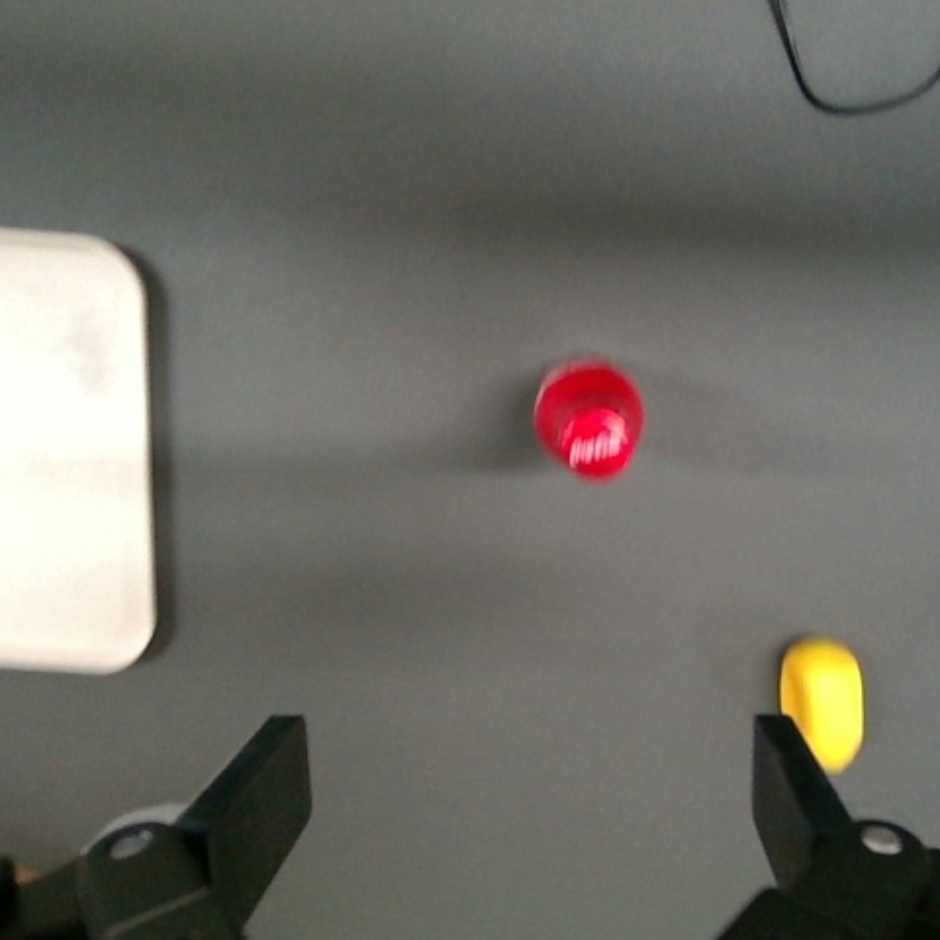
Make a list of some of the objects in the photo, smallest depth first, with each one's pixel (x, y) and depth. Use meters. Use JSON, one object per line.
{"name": "red bottle", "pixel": [588, 414], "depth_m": 0.282}
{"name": "yellow oval object", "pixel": [821, 688], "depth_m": 0.452}

